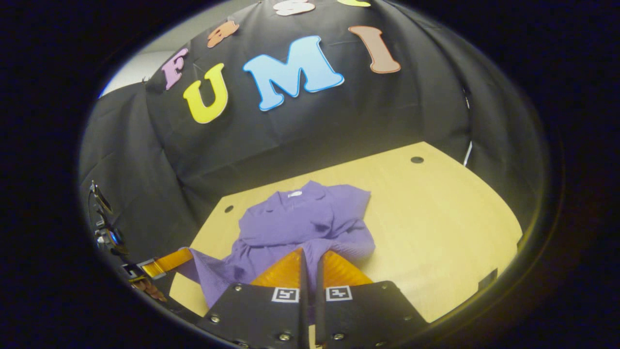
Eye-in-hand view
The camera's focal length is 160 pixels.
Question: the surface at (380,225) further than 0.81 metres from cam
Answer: no

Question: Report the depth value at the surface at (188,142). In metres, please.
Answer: approximately 0.651 metres

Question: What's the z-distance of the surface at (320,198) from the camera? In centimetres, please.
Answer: approximately 48.8 centimetres

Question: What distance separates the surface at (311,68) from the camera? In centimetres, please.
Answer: approximately 43.2 centimetres

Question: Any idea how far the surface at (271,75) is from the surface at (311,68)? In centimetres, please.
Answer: approximately 15.6 centimetres

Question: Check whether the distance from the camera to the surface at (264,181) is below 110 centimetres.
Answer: yes

